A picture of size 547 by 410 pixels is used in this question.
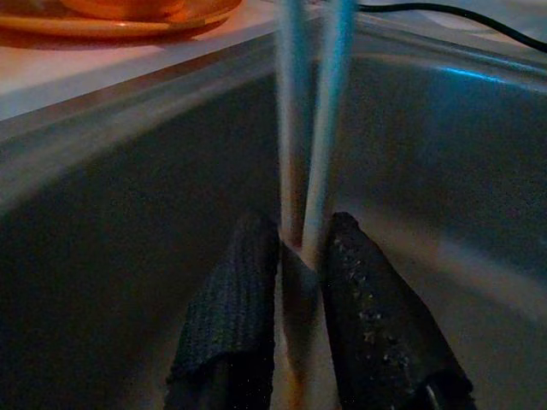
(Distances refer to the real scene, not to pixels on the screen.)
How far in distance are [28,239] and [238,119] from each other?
13.2cm

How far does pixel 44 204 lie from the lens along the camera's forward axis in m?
0.13

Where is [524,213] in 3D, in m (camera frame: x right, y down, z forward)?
(0.205, 0.010, 0.278)

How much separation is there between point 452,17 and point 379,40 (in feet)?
0.28

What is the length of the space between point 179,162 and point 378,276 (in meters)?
0.14

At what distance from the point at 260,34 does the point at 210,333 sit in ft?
0.88

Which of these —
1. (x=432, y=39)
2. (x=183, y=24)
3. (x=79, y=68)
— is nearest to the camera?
(x=79, y=68)

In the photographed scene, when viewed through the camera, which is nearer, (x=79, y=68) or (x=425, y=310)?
(x=425, y=310)

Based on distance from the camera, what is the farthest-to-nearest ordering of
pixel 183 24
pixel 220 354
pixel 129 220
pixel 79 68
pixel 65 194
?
pixel 183 24 → pixel 79 68 → pixel 129 220 → pixel 65 194 → pixel 220 354

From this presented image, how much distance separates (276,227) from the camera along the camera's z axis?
0.09m

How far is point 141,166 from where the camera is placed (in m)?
0.17

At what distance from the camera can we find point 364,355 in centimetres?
6.2

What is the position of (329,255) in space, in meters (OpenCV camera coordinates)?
(0.013, 0.013, 0.081)

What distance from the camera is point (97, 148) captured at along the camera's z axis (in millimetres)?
147

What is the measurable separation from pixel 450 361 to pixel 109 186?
0.476 ft

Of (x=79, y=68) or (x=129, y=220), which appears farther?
(x=79, y=68)

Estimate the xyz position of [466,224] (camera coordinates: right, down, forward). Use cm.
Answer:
(17.4, 2.0, 30.5)

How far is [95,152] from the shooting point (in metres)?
0.15

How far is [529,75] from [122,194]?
286 millimetres

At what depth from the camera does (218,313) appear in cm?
6.3

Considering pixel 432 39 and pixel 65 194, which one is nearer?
pixel 65 194

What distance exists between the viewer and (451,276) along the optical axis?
1.018ft

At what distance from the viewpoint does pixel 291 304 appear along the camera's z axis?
0.301 feet
